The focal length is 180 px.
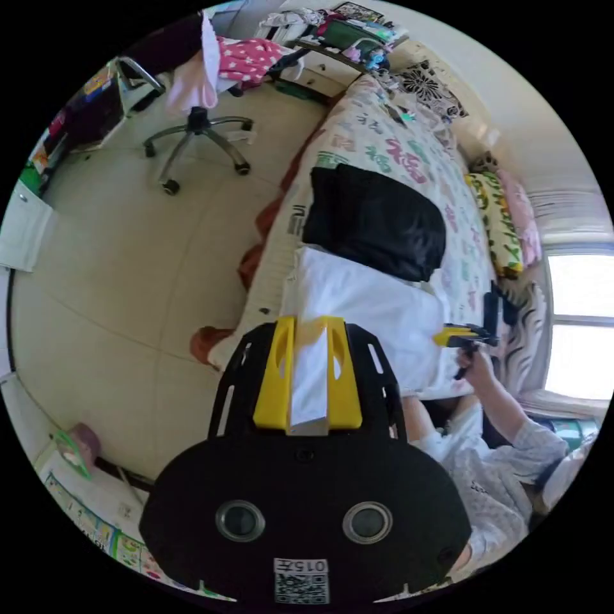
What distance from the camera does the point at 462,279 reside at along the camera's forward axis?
47.5 centimetres
